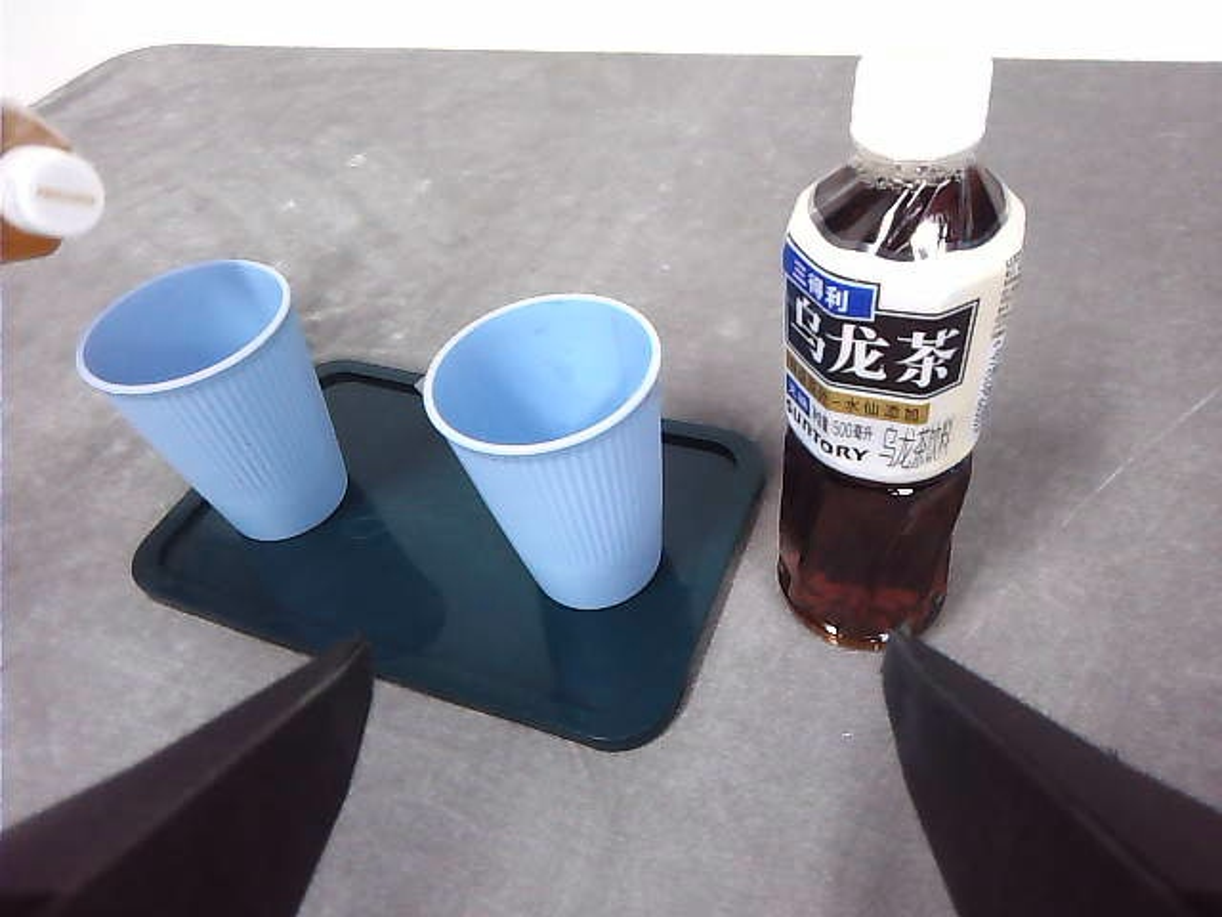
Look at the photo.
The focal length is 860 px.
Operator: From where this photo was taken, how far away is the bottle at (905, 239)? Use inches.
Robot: 8 inches
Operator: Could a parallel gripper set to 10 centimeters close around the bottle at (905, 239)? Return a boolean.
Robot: true
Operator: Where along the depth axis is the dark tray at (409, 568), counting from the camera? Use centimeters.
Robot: 37 centimeters
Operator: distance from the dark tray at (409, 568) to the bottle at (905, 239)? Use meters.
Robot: 0.25 meters
